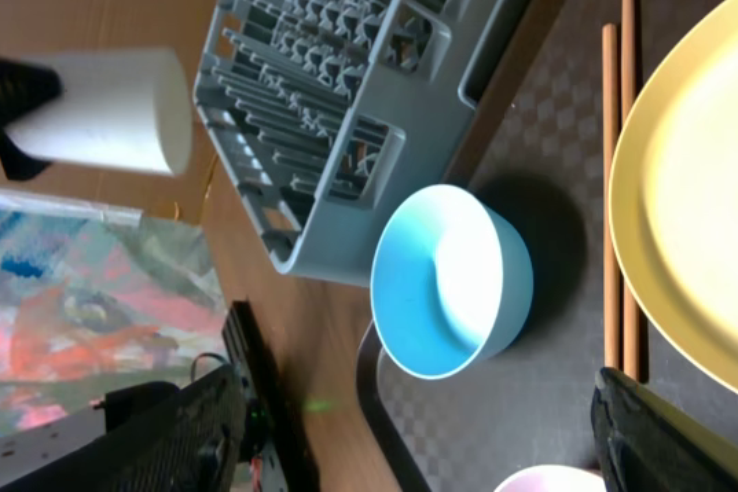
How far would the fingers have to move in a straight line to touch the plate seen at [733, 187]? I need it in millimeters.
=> 186 millimeters away.
